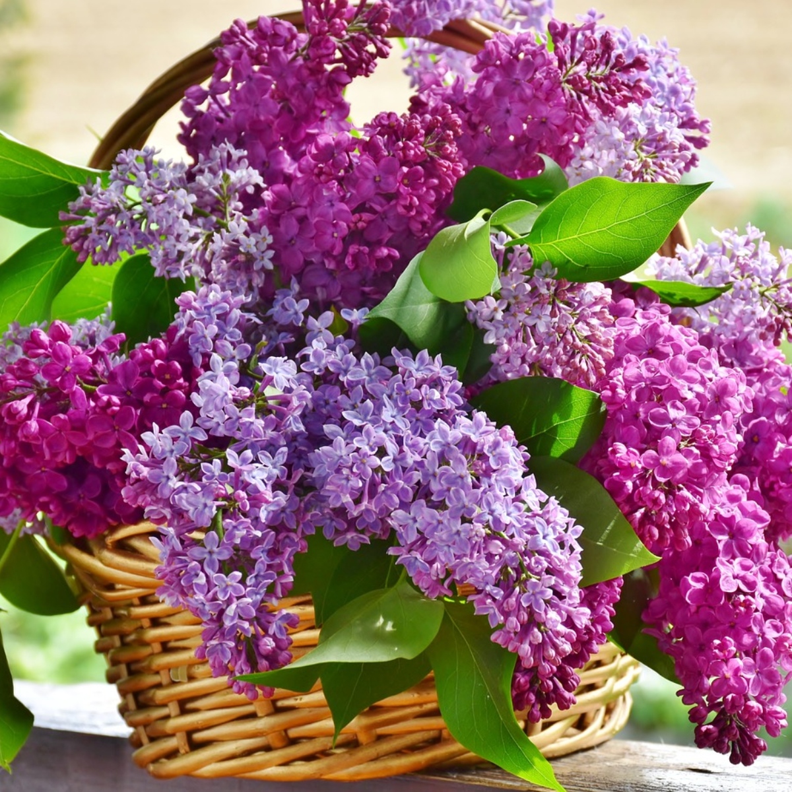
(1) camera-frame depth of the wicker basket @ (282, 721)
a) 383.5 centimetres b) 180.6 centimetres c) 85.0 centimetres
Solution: c
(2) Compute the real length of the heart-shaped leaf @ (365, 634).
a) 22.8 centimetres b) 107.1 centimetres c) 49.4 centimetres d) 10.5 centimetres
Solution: d
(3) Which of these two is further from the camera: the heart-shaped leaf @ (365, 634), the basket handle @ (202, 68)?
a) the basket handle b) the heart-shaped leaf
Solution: a
